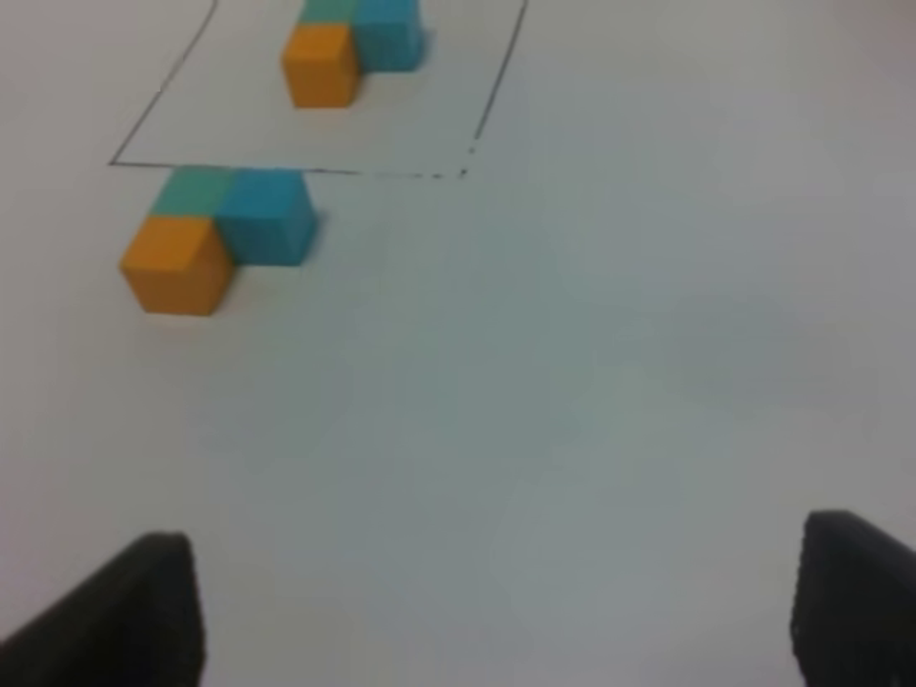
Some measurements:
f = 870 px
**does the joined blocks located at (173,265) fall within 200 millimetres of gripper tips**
no

